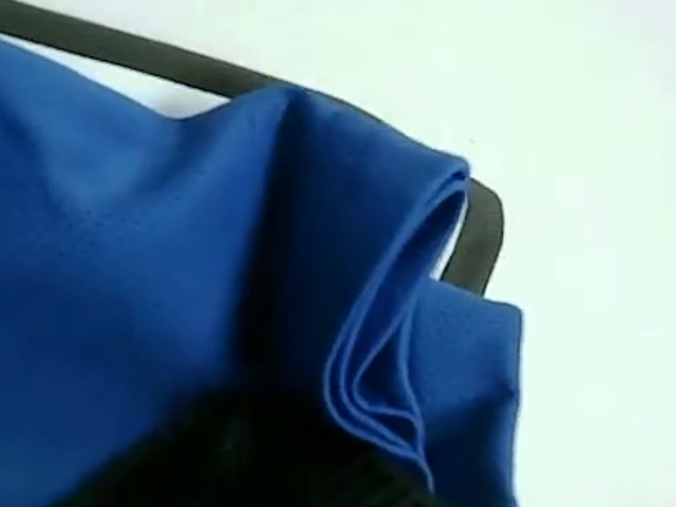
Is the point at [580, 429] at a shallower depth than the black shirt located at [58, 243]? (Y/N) N
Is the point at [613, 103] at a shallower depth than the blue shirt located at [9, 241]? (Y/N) N
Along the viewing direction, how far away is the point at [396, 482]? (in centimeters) That's 10.5cm.
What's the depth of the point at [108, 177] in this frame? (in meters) Close to 0.126m.
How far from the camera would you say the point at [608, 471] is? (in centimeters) It's about 18.7cm away.
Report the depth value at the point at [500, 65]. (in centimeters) 19.1cm.
